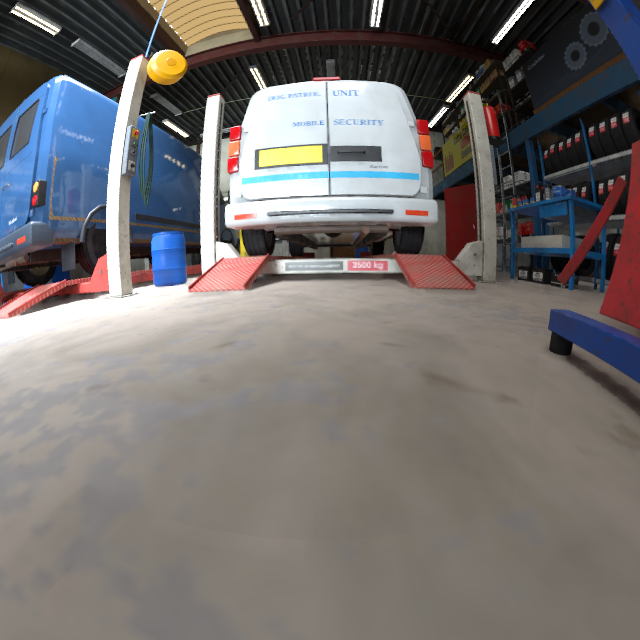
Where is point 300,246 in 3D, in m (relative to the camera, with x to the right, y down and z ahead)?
(-0.381, -1.437, 5.336)

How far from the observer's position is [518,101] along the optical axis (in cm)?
293.3

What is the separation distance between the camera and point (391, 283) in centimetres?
207.0

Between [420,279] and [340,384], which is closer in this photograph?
[340,384]

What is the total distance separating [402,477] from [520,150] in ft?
19.12

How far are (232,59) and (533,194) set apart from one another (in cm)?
685.5

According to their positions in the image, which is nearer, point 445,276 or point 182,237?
point 445,276

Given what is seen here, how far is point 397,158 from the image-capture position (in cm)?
205.2

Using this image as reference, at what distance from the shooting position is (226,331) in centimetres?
74.3

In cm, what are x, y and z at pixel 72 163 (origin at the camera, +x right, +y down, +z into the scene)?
(-230.4, -145.7, 157.7)

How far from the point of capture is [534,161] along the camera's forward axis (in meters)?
2.94

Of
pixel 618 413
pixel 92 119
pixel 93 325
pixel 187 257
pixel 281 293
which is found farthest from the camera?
pixel 187 257

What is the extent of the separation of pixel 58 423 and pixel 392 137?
104.54 inches

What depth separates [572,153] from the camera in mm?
2141

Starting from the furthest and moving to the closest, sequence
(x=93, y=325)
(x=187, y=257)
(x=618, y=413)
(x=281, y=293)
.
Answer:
(x=187, y=257) > (x=281, y=293) > (x=93, y=325) > (x=618, y=413)

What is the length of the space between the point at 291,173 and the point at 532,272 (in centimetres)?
295.0

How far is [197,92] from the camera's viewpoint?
531.8 centimetres

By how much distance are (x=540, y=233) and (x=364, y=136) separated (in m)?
3.21

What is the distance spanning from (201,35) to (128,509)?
7670 mm

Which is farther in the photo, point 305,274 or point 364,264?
point 305,274

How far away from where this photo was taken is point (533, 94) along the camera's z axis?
230.6 centimetres

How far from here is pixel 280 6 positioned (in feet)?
9.03

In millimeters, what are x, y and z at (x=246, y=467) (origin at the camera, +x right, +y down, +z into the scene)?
(-70, 140, 235)
